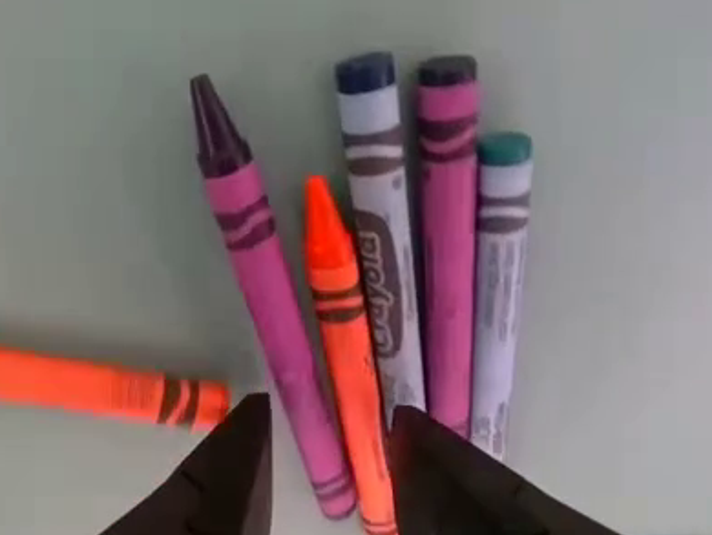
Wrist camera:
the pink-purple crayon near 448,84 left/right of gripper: Right.
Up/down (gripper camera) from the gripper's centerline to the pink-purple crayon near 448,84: Up.
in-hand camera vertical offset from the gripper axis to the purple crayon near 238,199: Up by 0.043m.
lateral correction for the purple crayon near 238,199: Left.
